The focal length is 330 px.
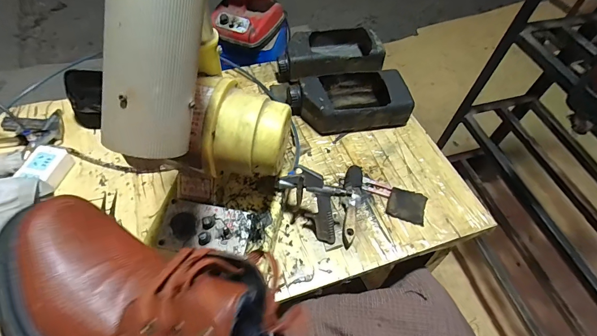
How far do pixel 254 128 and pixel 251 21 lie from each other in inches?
29.54

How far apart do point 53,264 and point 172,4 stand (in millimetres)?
208

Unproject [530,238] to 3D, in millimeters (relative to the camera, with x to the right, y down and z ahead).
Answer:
(775, 236, 1112)

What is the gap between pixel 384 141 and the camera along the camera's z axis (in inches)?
25.19

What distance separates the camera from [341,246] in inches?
19.77

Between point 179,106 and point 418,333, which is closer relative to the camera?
point 179,106

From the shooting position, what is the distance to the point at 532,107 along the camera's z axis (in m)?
0.925

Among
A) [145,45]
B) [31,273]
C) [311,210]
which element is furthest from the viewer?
[311,210]

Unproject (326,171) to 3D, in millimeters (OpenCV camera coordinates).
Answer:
(50, 7, 590)

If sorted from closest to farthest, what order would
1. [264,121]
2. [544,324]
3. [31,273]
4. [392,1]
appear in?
[31,273], [264,121], [544,324], [392,1]

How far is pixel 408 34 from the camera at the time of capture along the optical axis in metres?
1.816

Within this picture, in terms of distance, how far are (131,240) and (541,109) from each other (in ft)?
3.477

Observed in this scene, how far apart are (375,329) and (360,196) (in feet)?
0.646

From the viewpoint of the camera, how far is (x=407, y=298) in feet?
1.531

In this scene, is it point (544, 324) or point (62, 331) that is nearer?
point (62, 331)

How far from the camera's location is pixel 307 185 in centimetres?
47.0

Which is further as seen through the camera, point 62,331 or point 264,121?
point 264,121

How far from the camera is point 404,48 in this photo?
1801 millimetres

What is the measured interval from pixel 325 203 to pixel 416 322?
0.199 metres

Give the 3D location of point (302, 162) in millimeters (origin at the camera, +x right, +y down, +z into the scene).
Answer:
(8, -11, 603)

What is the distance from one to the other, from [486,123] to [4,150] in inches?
44.92

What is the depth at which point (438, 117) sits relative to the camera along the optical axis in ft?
4.576

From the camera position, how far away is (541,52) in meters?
0.627
